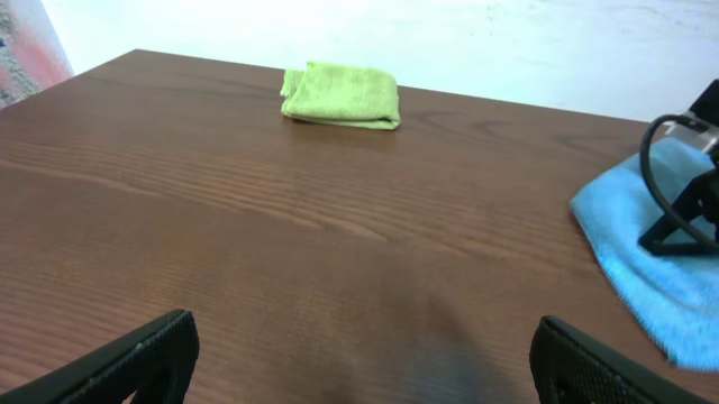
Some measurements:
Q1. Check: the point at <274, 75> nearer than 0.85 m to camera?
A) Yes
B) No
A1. A

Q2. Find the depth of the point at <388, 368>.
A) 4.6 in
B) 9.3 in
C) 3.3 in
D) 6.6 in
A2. B

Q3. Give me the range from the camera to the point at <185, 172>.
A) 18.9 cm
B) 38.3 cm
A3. B

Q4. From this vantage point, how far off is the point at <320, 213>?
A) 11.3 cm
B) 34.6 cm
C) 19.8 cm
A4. B

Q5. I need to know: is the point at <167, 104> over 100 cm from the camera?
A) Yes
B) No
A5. B

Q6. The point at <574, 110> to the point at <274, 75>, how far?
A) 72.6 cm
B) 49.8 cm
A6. B

